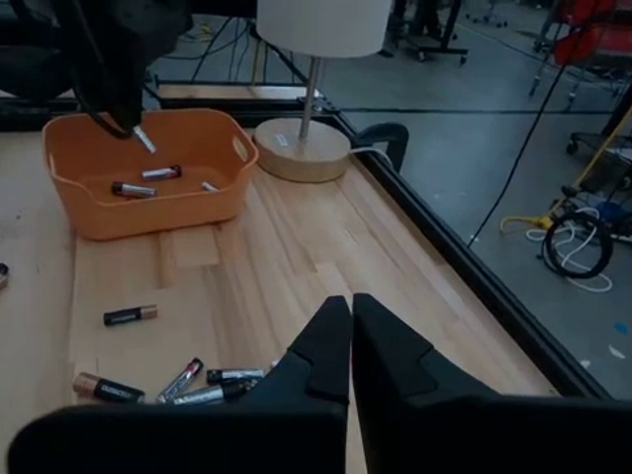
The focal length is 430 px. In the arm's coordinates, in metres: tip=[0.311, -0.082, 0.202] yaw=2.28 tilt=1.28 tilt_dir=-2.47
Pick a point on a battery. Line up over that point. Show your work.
Battery: at (92, 387)
Spot straight below the gripper: below the image
Offset right in the image ≈ -0.131 m
Offset up in the image ≈ 0.098 m
Image right, in the arm's axes = (cos(yaw), sin(yaw)) = (cos(2.28), sin(2.28)) = (-0.651, 0.759)
Image up, in the arm's axes = (-sin(yaw), cos(yaw)) = (-0.759, -0.651)
Move = offset right × image right + offset up × image up = -0.131 × (-0.651, 0.759) + 0.098 × (-0.759, -0.651) = (0.011, -0.163) m
Goal = tip + move = (0.311, -0.082) + (0.011, -0.163) = (0.322, -0.245) m
Distance to move = √(0.011² + (-0.163)²) = 0.163 m
Lined up before moving (within 0.02 m)? 0.163 ≥ 0.02, so no
